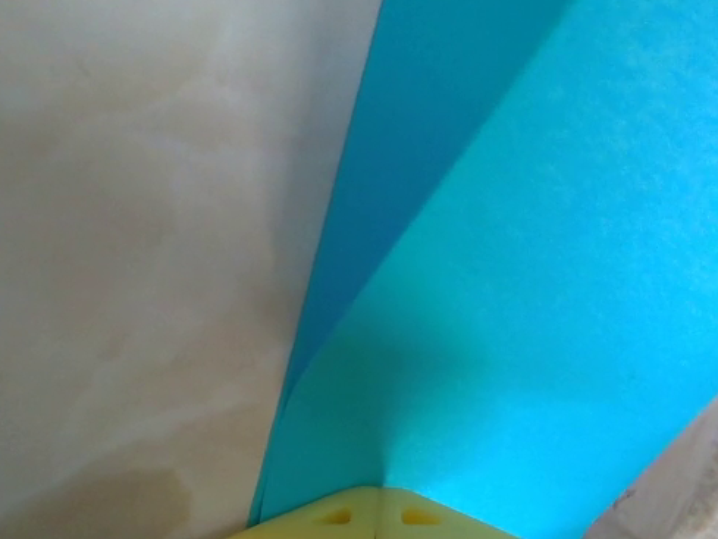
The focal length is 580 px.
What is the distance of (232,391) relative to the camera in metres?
0.067

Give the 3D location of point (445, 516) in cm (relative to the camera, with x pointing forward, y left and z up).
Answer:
(7.7, -1.2, -3.4)

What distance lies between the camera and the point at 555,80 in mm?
69

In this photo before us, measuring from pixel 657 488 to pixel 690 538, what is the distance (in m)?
0.090

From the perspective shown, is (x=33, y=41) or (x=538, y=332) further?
(x=538, y=332)

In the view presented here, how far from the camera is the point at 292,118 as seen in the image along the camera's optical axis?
0.200ft

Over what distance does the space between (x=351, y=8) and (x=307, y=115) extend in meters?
0.012

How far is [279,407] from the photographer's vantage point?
73 millimetres

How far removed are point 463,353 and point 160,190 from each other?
0.154 ft

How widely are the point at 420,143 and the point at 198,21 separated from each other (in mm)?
27

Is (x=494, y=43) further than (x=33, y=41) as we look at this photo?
Yes

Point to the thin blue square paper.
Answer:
(571, 243)

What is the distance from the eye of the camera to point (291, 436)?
0.245 feet

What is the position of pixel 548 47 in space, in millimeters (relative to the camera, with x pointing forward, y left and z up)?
(68, -22, 26)

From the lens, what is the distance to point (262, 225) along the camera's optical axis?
6.3cm

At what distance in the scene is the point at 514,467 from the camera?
0.098m

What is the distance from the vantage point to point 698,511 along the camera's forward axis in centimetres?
23.7

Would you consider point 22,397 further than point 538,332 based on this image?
No
